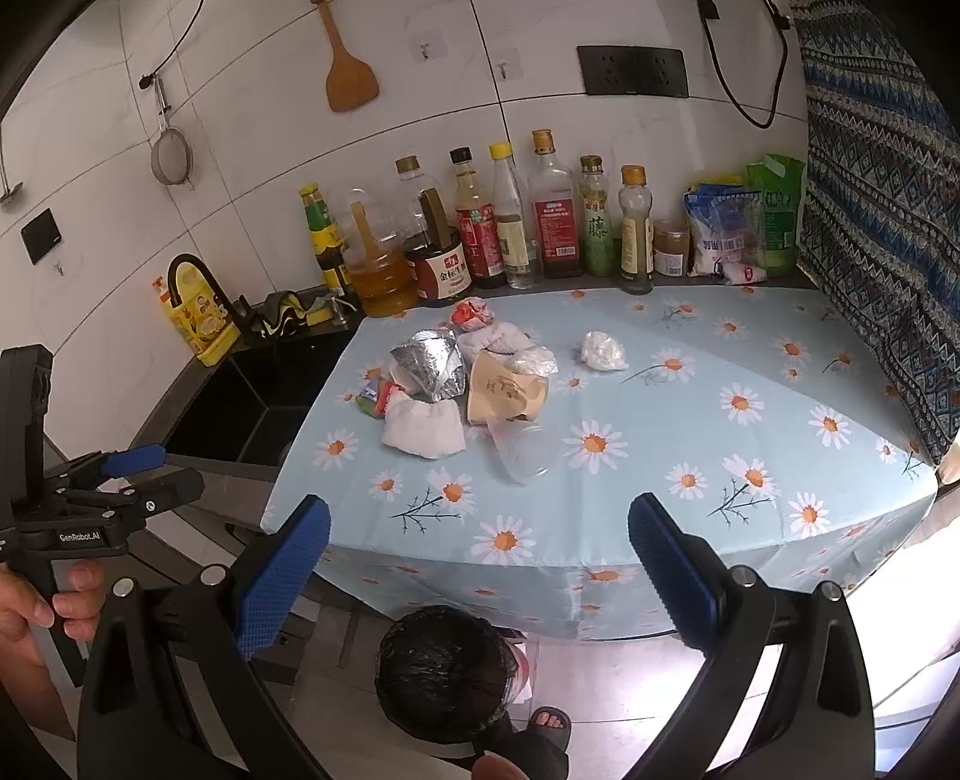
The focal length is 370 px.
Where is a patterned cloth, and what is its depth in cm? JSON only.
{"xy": [758, 418], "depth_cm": 31.9}
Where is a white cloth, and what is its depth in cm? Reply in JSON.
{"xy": [421, 429], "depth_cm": 37.5}
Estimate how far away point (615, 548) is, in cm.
27.9
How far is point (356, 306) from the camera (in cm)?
67.7
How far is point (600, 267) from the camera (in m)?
0.57
